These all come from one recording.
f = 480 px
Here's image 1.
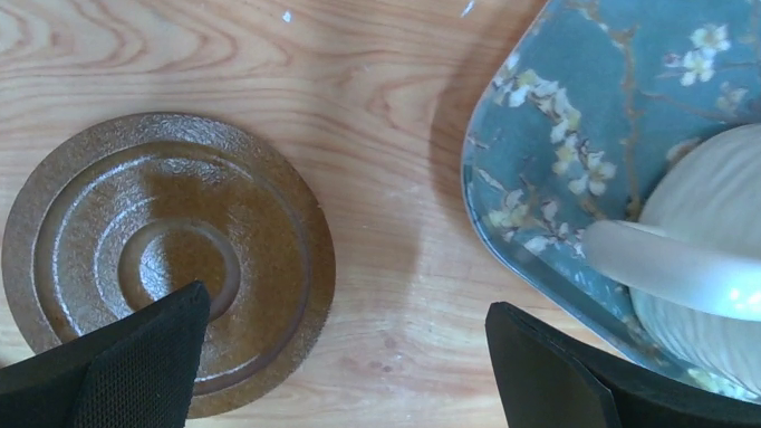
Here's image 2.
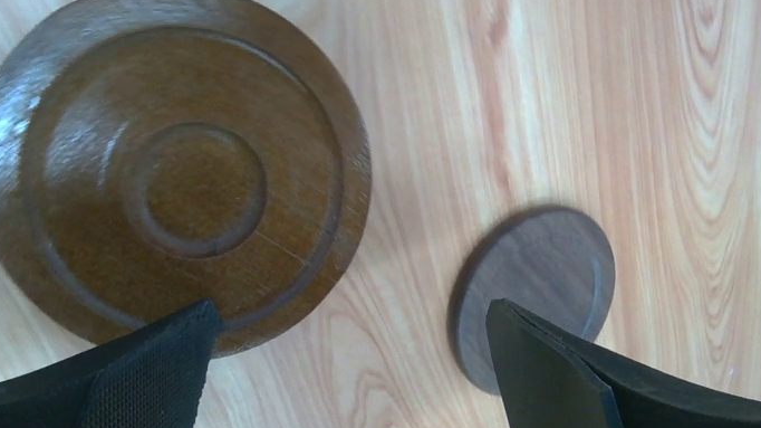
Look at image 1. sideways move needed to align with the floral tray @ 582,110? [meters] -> Right: 0.087 metres.
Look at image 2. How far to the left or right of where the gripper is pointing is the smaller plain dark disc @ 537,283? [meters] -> Right: 0.081 metres.
